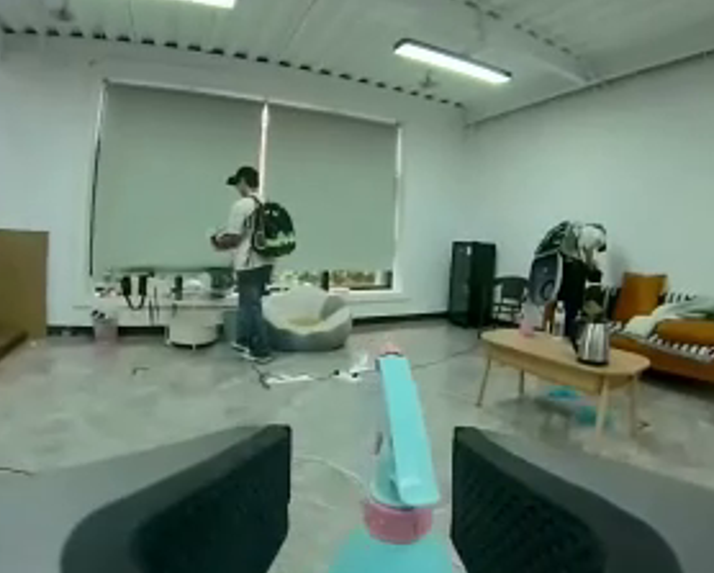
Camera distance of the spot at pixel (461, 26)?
2.58m
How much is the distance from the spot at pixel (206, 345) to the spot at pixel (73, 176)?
2.19m
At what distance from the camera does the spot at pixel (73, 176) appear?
3.33m
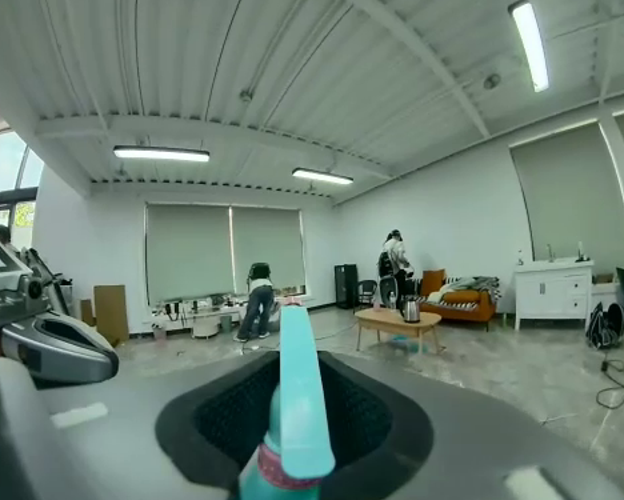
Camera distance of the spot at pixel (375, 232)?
4.58m
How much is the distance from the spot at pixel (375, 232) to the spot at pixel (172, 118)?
4.28m
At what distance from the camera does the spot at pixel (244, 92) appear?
1.76m
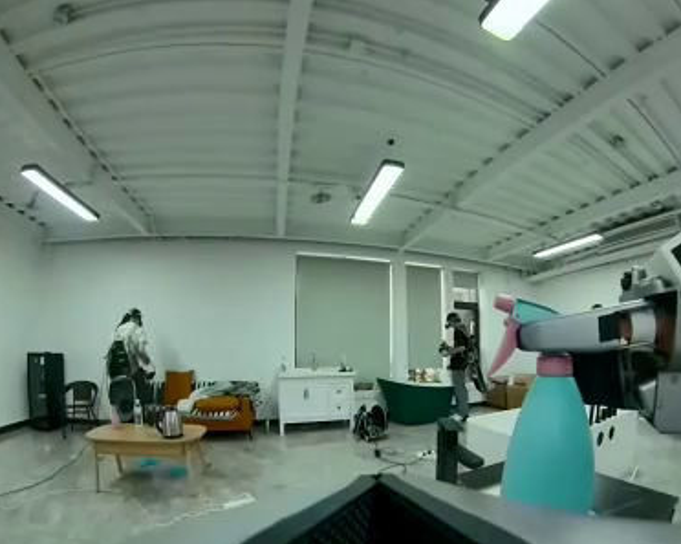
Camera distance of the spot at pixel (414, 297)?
4.75m
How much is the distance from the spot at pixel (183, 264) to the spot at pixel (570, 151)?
4.91m
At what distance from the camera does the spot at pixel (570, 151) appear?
2.16m
